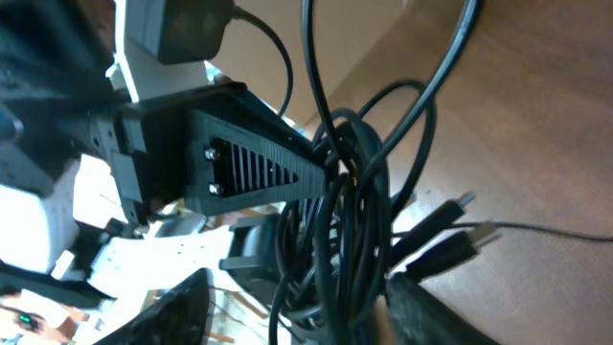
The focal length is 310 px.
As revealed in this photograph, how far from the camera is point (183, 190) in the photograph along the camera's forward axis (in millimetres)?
181

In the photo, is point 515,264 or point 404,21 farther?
point 404,21

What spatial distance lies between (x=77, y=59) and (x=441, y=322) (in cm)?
22.3

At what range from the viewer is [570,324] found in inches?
8.77

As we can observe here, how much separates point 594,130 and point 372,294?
293 millimetres

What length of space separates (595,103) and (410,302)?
33.7 centimetres

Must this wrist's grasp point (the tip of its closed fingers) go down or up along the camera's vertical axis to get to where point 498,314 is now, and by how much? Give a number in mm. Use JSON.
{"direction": "down", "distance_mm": 87}

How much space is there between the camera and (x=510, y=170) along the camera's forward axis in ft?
1.04

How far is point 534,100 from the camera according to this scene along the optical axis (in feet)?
1.11

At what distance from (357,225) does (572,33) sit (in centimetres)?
39.7

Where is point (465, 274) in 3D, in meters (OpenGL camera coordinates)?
(0.157, -0.101, -0.301)

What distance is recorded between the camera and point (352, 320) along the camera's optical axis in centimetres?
12.2

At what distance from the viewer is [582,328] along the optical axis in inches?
8.54

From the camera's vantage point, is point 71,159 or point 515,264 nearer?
point 71,159

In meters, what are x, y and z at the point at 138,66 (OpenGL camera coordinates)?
(-0.083, 0.053, -0.155)

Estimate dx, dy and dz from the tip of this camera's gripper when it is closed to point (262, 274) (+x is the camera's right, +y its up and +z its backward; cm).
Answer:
(-4.1, -6.8, -21.6)

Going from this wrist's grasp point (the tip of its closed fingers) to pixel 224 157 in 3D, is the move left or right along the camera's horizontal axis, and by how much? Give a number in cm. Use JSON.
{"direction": "left", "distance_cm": 4.3}

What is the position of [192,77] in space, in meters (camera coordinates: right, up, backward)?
(-0.065, 0.055, -0.180)

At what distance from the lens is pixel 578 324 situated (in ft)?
0.72

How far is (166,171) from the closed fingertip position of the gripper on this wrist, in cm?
10.9

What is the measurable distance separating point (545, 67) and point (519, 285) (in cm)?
24.8

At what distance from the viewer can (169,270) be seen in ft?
1.15

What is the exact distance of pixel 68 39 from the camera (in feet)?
0.58

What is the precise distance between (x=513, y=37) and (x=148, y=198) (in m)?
0.48

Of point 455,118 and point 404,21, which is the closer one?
point 455,118

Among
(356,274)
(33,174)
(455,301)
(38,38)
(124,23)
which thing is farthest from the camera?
(455,301)

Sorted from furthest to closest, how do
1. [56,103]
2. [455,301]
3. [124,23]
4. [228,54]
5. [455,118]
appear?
1. [228,54]
2. [455,118]
3. [455,301]
4. [56,103]
5. [124,23]
